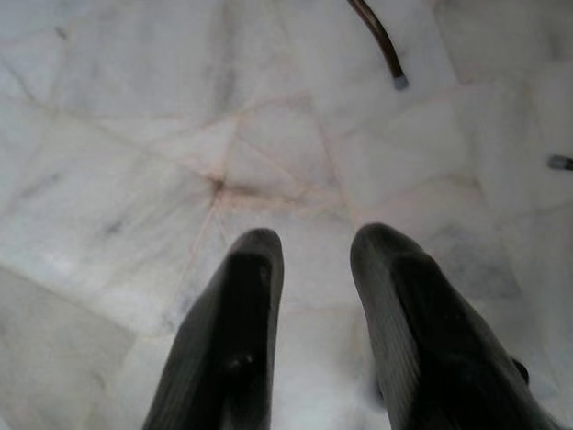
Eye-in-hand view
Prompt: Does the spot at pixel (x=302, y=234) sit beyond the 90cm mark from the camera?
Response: no

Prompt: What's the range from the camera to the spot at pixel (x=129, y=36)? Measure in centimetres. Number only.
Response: 82.1

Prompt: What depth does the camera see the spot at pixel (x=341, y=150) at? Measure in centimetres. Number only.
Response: 72.7

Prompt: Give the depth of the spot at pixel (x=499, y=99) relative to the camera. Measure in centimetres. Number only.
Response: 82.5

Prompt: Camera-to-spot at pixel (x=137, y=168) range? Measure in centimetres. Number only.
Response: 73.4

